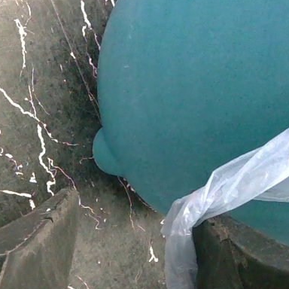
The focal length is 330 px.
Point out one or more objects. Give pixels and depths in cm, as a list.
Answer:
- bag (274, 162): 10.1 cm
- bin wall (214, 71): 12.5 cm

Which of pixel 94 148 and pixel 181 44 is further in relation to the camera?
pixel 94 148

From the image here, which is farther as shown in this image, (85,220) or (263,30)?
(85,220)

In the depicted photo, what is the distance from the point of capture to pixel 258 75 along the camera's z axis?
115mm

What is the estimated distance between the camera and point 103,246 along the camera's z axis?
0.229 meters

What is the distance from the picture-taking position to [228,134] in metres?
0.128

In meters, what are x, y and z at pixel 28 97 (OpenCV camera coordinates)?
(-0.069, -0.028, 0.192)

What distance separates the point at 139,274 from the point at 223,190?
171mm

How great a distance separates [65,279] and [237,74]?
0.327 feet

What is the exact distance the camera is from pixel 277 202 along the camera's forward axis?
126 mm

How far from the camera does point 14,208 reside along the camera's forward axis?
0.185 m

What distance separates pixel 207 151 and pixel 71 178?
0.106 meters

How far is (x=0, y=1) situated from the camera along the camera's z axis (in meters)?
0.181

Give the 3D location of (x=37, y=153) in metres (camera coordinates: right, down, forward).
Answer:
(-0.065, 0.006, 0.195)

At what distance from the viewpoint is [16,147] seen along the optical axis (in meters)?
0.186

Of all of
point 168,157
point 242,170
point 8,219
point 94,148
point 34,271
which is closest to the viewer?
point 34,271

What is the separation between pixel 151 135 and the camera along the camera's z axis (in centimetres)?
15.8

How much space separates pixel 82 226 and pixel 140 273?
71 mm
